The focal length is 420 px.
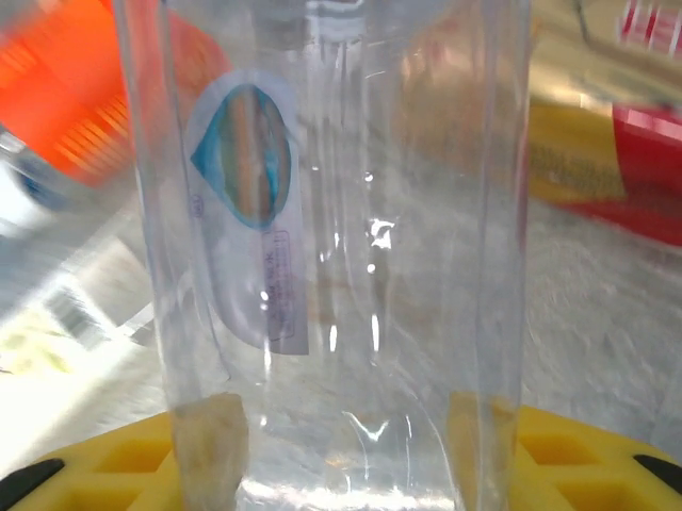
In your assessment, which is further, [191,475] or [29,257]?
[29,257]

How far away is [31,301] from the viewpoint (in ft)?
0.465

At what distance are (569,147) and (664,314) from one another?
0.313 ft

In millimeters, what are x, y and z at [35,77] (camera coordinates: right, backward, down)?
(-103, -138, -60)

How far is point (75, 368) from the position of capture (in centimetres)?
14.0

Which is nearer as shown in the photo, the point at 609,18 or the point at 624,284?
the point at 609,18

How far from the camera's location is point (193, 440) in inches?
2.76

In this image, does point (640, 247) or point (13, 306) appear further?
point (13, 306)

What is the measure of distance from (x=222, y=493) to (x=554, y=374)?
143mm

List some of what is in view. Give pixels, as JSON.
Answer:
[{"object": "clear bottle", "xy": [330, 213]}]

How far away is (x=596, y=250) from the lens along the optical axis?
173 mm

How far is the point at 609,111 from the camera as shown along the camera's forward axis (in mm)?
115

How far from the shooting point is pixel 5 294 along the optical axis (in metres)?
0.196

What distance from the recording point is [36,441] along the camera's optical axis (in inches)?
6.18

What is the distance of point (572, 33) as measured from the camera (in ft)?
0.389

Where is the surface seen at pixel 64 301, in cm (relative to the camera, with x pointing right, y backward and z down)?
(-9.4, -14.0, 1.6)

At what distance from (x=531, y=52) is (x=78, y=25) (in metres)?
0.147

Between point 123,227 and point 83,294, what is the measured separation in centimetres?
6.3
